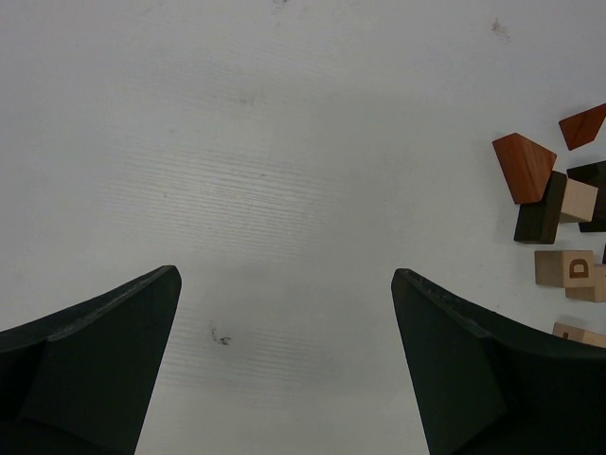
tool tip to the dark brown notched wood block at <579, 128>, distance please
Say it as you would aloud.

Thirty-two centimetres

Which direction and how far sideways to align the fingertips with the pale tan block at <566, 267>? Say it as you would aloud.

Twenty-two centimetres to the right

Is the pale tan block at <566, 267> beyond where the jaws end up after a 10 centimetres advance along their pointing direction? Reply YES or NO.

NO

